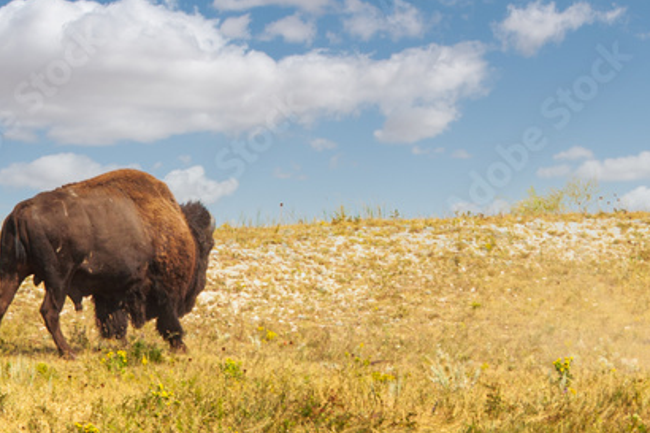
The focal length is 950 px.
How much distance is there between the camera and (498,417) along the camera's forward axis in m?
7.40

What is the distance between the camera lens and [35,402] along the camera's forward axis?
299 inches

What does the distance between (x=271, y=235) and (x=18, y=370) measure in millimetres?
13052

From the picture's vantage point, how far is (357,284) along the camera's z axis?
60.9ft

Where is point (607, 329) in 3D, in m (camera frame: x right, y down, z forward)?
(4.61, 1.84, 15.34)

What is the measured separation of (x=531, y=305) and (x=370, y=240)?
15.7ft

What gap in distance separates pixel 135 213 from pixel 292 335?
3.48m

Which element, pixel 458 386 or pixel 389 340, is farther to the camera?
pixel 389 340

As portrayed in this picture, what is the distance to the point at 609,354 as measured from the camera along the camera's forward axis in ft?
39.7

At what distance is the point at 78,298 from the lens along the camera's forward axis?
12.2 meters

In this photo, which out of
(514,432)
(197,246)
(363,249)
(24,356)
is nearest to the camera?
(514,432)

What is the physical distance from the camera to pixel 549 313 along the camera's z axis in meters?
16.8

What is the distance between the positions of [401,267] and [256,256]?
3.01m

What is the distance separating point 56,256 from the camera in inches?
447

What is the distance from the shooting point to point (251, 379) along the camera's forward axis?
8.41 metres

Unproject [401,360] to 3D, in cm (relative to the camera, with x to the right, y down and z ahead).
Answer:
(87, 162, 1071)

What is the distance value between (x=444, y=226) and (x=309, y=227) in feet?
10.7

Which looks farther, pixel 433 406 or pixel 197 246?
pixel 197 246

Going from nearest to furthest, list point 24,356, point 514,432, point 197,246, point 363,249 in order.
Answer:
point 514,432 < point 24,356 < point 197,246 < point 363,249

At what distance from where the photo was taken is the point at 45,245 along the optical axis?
1127 centimetres

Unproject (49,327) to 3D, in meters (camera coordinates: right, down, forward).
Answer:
(-3.21, 1.30, 11.30)

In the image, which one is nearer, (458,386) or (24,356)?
(458,386)

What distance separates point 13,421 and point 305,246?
534 inches
